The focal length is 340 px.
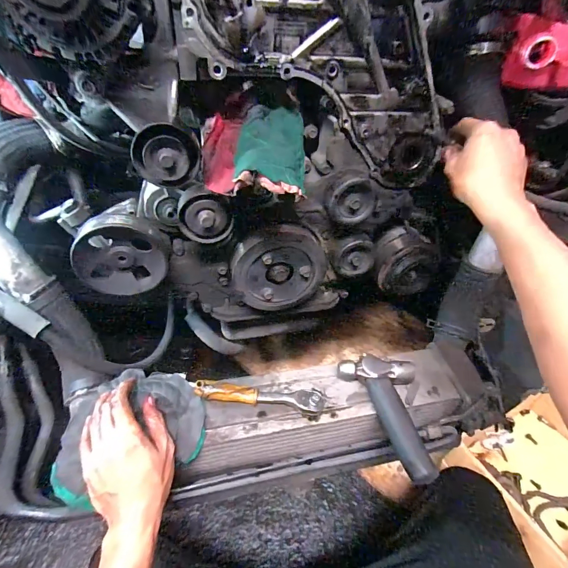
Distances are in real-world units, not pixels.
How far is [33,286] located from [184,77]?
14.21 inches

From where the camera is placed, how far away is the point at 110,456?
387mm

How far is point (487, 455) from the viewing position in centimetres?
87.8

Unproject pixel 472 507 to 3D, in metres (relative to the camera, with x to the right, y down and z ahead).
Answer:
(0.319, 0.377, 0.579)

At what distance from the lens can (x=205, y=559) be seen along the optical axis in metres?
0.68

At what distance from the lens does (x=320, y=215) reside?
534 mm

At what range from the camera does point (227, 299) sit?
2.007 feet

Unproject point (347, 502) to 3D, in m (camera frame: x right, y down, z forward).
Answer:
(0.146, 0.504, 0.789)

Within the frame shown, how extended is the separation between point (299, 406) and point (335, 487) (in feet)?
1.55

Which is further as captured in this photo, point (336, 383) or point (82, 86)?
point (336, 383)

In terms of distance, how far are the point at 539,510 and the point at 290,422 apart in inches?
30.07

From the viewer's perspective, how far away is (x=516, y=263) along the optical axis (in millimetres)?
331

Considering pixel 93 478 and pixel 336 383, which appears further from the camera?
pixel 336 383

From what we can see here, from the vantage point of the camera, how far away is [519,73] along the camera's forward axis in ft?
1.56

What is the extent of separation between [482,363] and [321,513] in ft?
1.59

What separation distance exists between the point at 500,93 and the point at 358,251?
0.30 m

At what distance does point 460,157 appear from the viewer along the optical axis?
38.9 centimetres

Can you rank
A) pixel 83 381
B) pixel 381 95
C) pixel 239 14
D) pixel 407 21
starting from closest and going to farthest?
pixel 239 14 → pixel 407 21 → pixel 381 95 → pixel 83 381

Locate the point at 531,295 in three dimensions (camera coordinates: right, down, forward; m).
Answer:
(0.232, 0.011, 0.321)

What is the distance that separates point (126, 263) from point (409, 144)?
0.45 metres

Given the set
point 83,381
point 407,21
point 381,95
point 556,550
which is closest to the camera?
point 407,21

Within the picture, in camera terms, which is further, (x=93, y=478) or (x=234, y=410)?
(x=234, y=410)

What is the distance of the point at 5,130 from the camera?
1.623 feet
